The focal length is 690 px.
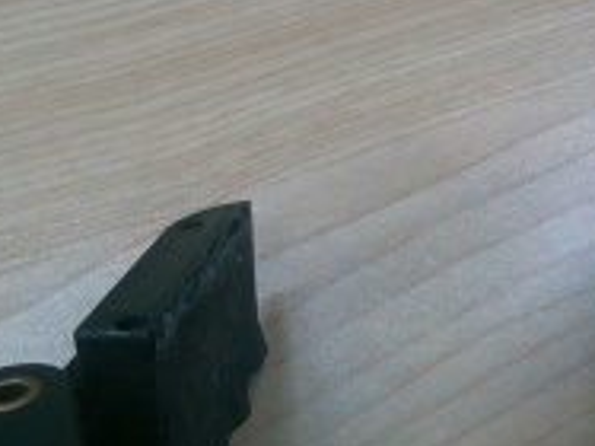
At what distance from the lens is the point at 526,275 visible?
0.354 feet

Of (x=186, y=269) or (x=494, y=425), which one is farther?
(x=494, y=425)

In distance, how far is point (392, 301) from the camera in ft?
0.358

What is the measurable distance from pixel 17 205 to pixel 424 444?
0.080 metres

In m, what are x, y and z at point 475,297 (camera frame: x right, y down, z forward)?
(0.029, 0.012, 0.107)

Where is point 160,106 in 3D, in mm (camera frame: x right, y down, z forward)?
(-25, -22, 134)

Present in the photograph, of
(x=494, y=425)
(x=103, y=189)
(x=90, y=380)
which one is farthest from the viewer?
(x=103, y=189)

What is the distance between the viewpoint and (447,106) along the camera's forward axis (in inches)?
4.98

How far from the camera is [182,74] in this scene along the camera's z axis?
137 millimetres

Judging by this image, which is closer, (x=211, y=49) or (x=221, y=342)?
(x=221, y=342)

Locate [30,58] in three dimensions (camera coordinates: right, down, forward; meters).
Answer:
(-0.051, -0.032, 0.144)

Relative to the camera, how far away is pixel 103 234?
12.2 cm

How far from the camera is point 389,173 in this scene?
0.396ft

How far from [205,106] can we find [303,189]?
0.088ft

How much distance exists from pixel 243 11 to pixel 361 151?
4.3cm

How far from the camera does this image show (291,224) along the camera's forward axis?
11.8 centimetres

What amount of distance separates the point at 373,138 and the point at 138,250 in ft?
0.147

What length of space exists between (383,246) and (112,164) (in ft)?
0.167

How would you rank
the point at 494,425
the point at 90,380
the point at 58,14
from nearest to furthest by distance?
the point at 90,380
the point at 494,425
the point at 58,14

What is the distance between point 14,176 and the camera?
0.427 ft

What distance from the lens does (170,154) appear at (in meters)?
0.128

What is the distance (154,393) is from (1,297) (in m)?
0.063
